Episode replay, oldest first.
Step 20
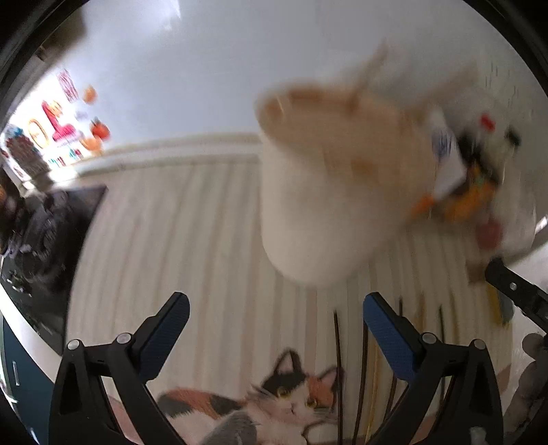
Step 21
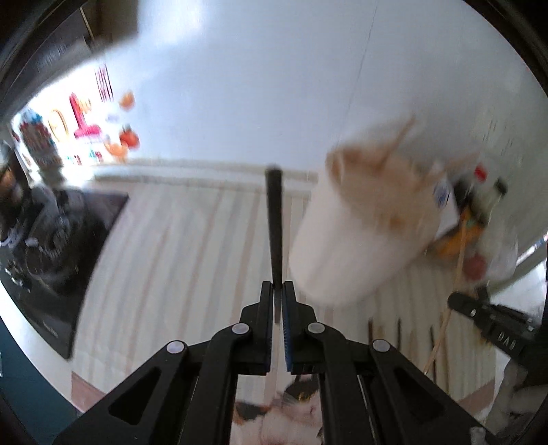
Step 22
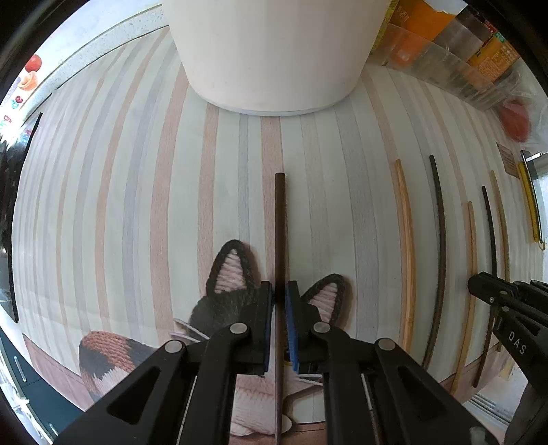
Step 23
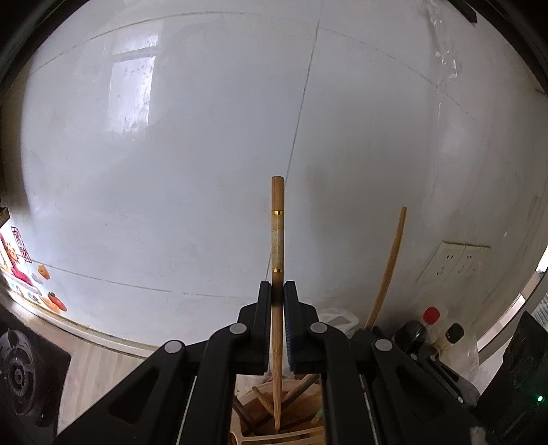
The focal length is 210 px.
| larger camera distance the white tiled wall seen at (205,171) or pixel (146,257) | Pixel (146,257). |
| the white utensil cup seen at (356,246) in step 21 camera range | 21.4 cm. |
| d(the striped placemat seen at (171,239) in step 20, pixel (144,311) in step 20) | 12.3 cm. |
